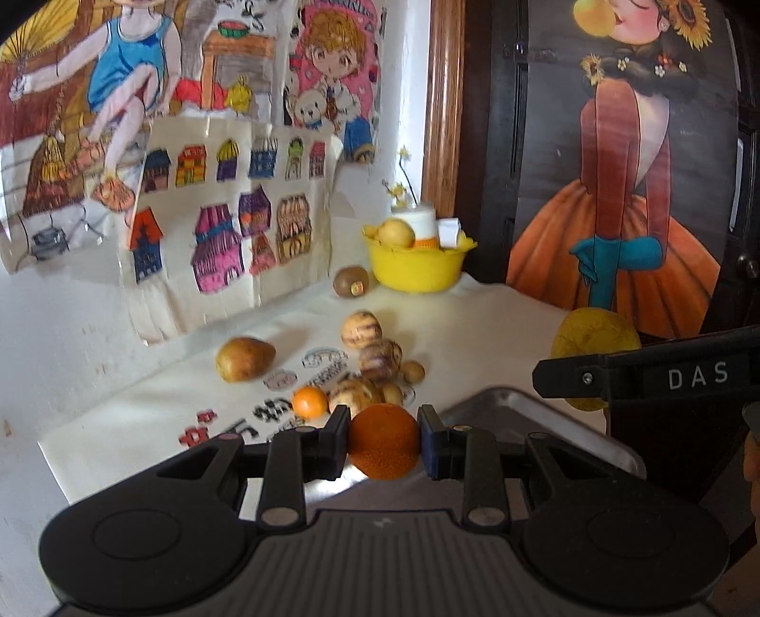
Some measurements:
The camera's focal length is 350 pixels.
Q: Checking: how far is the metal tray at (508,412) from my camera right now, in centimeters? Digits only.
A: 36.1
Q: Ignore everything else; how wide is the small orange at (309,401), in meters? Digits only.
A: 0.036
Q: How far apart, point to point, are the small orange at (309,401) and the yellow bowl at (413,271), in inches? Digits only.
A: 13.4
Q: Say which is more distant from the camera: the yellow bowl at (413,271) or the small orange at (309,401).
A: yellow bowl
